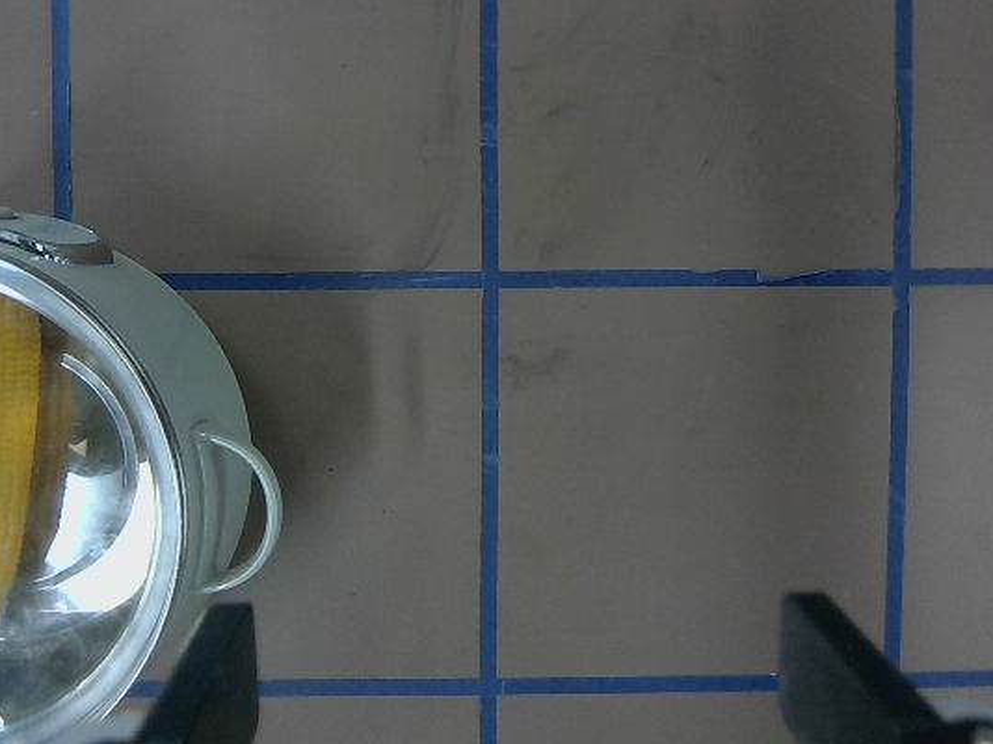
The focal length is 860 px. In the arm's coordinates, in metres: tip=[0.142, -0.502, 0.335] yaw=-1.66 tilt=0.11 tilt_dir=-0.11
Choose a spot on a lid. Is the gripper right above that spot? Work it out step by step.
Lid: at (15, 512)
Where the gripper would land: (469, 405)
Gap right in the picture ≈ -0.220 m
Gap up in the picture ≈ -0.037 m
Picture right, in the arm's axes = (cos(yaw), sin(yaw)) = (cos(-1.66), sin(-1.66)) = (-0.089, -0.996)
Picture up, in the arm's axes = (-sin(yaw), cos(yaw)) = (0.996, -0.089)
Move = gap right × picture right + gap up × picture up = -0.220 × (-0.089, -0.996) + (-0.037) × (0.996, -0.089) = (-0.017, 0.222) m
Goal = tip + move = (0.142, -0.502) + (-0.017, 0.222) = (0.125, -0.280) m
Length of the move = √((-0.017)² + 0.222²) = 0.223 m
Lined up (within 0.02 m)? 0.223 ≥ 0.02, so no
